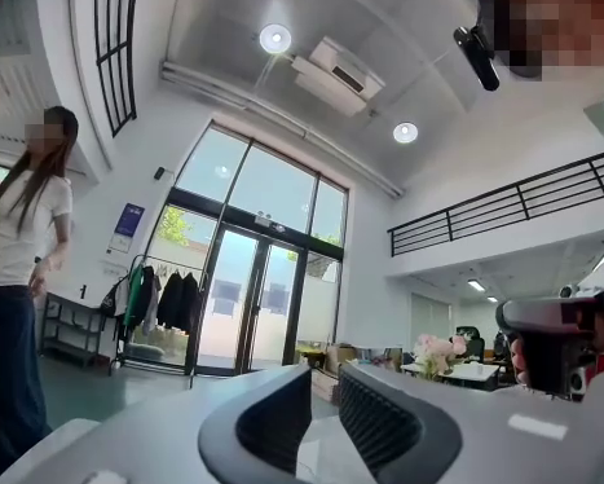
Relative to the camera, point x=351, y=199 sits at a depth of 4.7 metres.
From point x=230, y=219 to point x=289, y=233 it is 1.1 metres.
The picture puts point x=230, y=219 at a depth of 3.3 metres.
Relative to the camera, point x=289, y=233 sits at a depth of 3.7 metres.
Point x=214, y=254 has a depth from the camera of 3.0 metres.
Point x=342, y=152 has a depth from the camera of 4.2 metres.
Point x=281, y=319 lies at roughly 3.2 metres from the camera.
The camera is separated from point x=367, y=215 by 4.6 metres.
